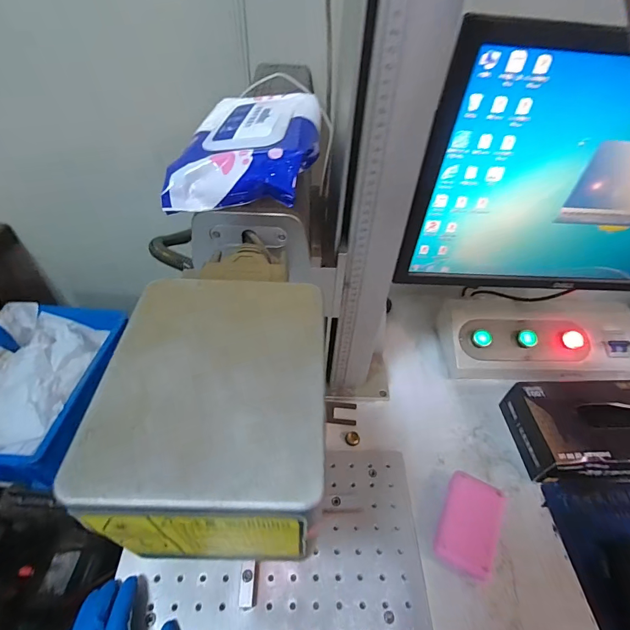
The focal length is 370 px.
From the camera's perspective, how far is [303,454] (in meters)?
0.145

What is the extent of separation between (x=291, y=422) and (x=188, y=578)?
37.8 centimetres

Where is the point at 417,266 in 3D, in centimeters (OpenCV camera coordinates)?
(12.4, -5.8, 45.1)

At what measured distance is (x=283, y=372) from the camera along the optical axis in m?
0.172

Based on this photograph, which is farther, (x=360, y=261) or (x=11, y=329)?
(x=11, y=329)

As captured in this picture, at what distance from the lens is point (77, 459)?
14.0cm

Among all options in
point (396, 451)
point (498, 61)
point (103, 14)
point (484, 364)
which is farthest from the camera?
point (103, 14)

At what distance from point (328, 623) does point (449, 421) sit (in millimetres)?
304

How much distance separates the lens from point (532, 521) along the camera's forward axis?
1.539 ft

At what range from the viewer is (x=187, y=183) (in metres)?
0.256

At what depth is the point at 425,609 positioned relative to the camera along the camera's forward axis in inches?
15.90

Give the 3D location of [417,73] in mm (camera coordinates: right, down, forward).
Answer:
(76, -179, 275)

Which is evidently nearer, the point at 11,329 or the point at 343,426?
the point at 343,426

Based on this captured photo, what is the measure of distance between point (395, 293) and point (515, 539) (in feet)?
1.423

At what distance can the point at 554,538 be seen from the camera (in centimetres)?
45.7

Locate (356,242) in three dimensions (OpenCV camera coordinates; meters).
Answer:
(0.043, -0.076, 0.386)

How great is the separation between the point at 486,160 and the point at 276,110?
0.679 ft

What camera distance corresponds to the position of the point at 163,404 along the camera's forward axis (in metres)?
0.157

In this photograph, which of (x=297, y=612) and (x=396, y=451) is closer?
(x=297, y=612)

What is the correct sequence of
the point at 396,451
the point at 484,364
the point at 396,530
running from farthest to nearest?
1. the point at 484,364
2. the point at 396,451
3. the point at 396,530

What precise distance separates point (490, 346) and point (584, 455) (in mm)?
192

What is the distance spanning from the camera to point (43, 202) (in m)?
0.904

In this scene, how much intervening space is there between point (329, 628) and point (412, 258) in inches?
16.09
